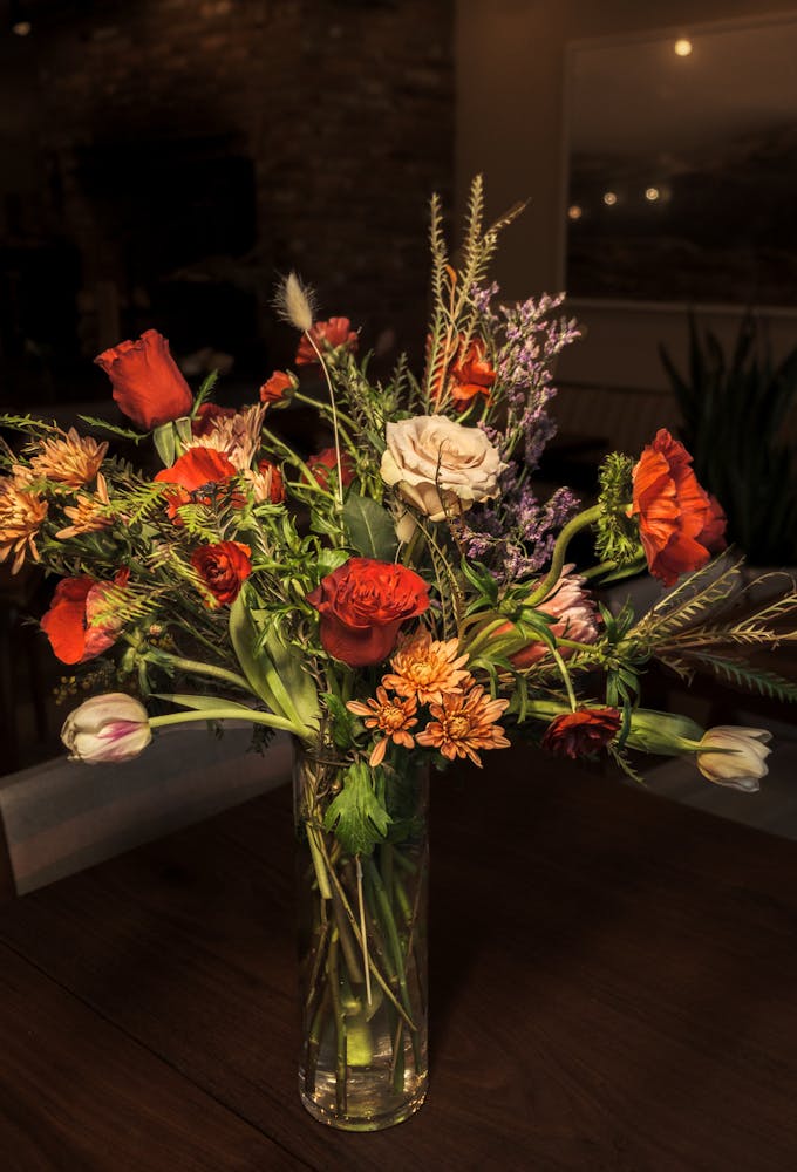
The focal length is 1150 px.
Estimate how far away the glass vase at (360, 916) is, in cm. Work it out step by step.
Endpoints: (339, 765), (339, 1130)
Physical size ≈ 23.7 cm
Apparent size = 1130 − 765 = 365 px
Depth = focal length × physical size ÷ apparent size = 1150 × 23.7 ÷ 365 = 74.7 cm
